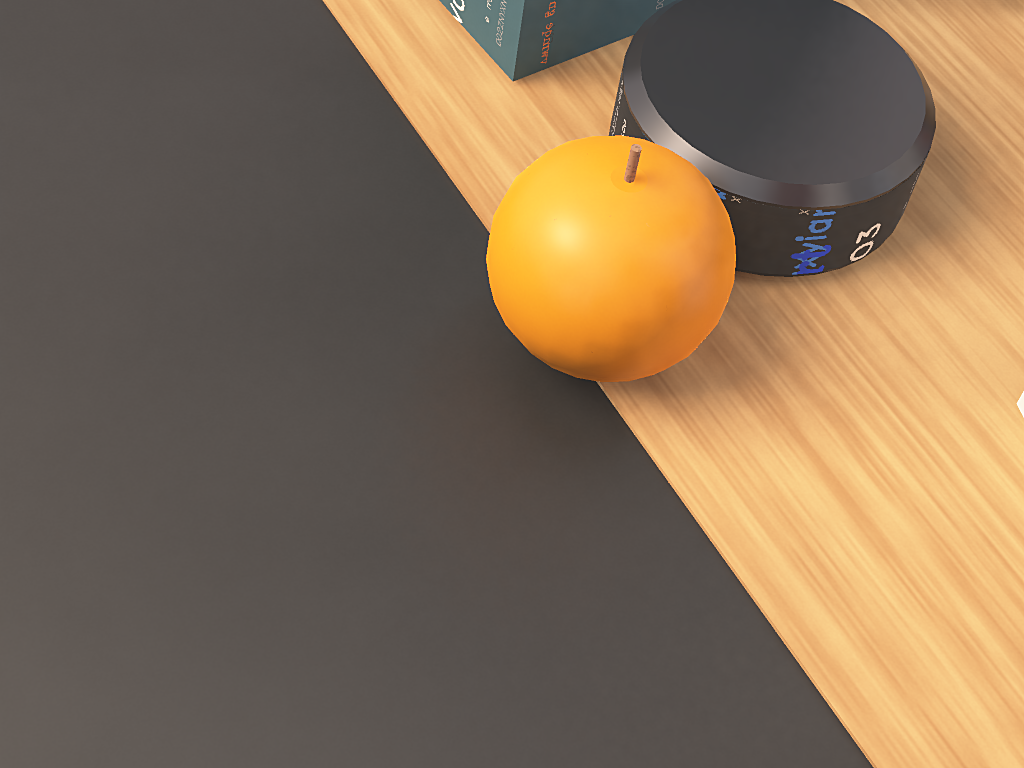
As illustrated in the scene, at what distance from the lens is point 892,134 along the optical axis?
0.45 metres

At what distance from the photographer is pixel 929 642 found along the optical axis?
0.40 m

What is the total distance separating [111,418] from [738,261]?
0.17 m

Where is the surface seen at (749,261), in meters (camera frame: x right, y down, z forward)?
(0.062, -0.032, 0.456)

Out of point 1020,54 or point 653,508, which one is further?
point 1020,54

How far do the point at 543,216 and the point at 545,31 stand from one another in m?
0.11

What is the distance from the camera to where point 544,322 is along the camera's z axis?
0.41 m

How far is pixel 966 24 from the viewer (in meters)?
0.54

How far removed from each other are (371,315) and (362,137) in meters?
0.06

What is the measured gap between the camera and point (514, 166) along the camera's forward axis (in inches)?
18.88

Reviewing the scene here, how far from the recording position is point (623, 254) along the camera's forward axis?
1.296 ft

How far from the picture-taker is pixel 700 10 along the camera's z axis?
474 mm

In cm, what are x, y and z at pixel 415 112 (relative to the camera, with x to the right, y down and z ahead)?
(-2.7, -7.6, 48.8)

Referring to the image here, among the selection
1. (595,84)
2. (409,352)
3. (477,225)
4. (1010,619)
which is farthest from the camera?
(595,84)

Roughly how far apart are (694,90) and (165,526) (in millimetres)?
177

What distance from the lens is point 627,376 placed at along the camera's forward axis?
417mm

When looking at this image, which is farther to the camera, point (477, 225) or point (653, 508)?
point (477, 225)
